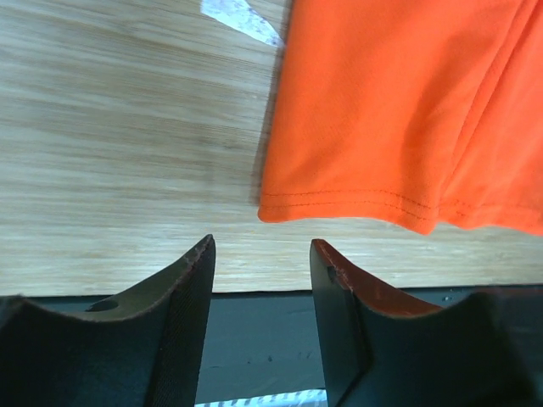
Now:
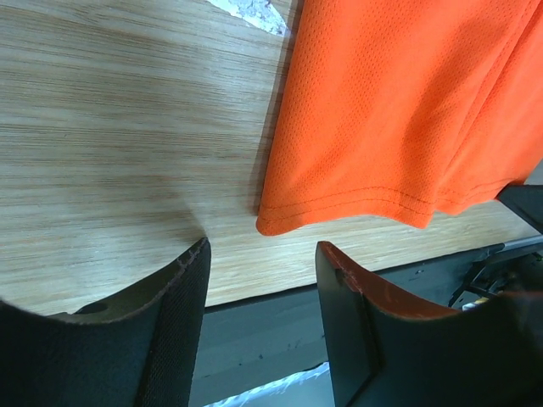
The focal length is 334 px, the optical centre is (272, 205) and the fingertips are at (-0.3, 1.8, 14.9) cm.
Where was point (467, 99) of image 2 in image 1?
[462, 105]
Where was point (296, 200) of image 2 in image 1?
[293, 191]
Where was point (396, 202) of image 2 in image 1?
[399, 207]
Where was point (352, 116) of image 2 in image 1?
[344, 117]
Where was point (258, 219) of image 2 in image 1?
[260, 208]
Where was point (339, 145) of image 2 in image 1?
[333, 143]
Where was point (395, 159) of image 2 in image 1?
[395, 164]
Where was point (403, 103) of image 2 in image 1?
[397, 109]
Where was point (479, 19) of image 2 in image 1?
[466, 31]
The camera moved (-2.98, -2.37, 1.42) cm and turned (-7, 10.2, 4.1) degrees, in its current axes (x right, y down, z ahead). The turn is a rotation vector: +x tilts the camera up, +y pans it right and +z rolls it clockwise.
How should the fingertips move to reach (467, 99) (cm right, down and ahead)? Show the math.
Same point in image 1: (462, 105)
Lens distortion: small
Corrected for the turn = (462, 105) rotated by (7, -10.2, -4.1) degrees = (388, 58)
Disparity in x = 388 - 467 = -79 px
Pixels from centre = 388 - 272 = 116 px
Depth = (focal length × move right - pixels from centre × move ahead) / disparity = (334 × (-2.98) - 116 × 1.42) / (-79) = (-995.32 - 164.72) / (-79) = -1160.04 / (-79) = 14.7 cm
Right of the camera = (x - centre x) × depth / focal length = (467 - 272) × 14.7 / 334 = 8.6 cm
Down from the camera = (y - centre y) × depth / focal length = (99 - 205) × 14.7 / 334 = -4.7 cm
From the fingertips = (right, down, depth) - fingertips = (8.6, -4.7, 14.7) - (-0.3, 1.8, 14.9) = (8.9, -6.5, -0.2) cm
Between the fingers? no
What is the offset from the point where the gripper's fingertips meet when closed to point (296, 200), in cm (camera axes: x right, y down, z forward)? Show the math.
Same point in image 1: (293, 191)
Lens distortion: small
Corrected for the turn = (293, 191) rotated by (7, -10.2, -4.1) degrees = (231, 150)
Disparity in x = 231 - 296 = -65 px
Pixels from centre = 231 - 272 = -41 px
Depth = (focal length × move right - pixels from centre × move ahead) / disparity = (334 × (-2.98) - (-41) × 1.42) / (-65) = (-995.32 - (-58.22)) / (-65) = -937.1 / (-65) = 14.4 cm
Right of the camera = (x - centre x) × depth / focal length = (296 - 272) × 14.4 / 334 = 1.0 cm
Down from the camera = (y - centre y) × depth / focal length = (200 - 205) × 14.4 / 334 = -0.2 cm
From the fingertips = (right, down, depth) - fingertips = (1.0, -0.2, 14.4) - (-0.3, 1.8, 14.9) = (1.3, -2.0, -0.5) cm
Between the fingers? maybe
